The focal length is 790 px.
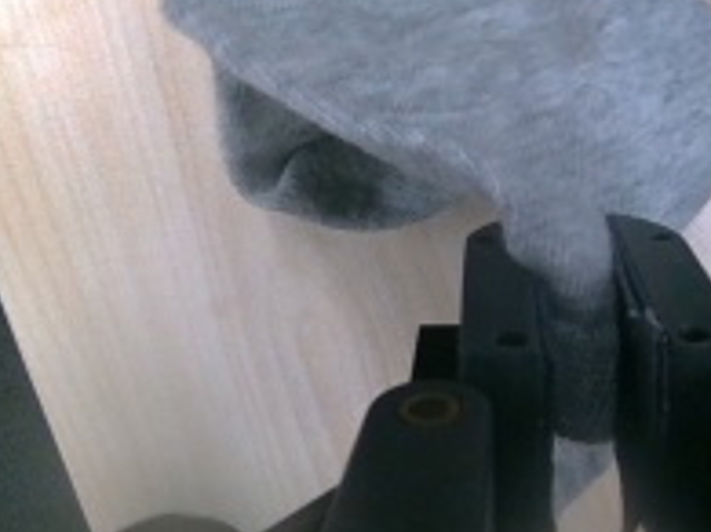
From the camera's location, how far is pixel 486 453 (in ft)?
0.217

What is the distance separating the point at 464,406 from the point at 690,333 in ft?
0.081

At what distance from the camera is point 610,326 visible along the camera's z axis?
9.3 cm

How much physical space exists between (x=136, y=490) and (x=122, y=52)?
10.8 cm

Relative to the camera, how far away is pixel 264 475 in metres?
0.204

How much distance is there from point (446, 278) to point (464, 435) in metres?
0.118

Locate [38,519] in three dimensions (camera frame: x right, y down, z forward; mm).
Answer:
(-115, 94, 321)

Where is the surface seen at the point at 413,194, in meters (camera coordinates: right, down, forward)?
(0.013, -0.016, 0.173)

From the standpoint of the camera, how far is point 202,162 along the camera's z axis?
19.5 cm

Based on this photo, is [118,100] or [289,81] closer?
[289,81]

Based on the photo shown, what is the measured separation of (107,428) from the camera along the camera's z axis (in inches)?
8.34

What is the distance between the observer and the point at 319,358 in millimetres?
196

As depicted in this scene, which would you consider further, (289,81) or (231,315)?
(231,315)

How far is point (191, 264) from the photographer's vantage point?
0.200 metres

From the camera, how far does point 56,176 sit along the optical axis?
0.204 m

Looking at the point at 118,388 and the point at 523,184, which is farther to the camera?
the point at 118,388

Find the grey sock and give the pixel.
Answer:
[457,20]

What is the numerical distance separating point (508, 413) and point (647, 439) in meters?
0.015
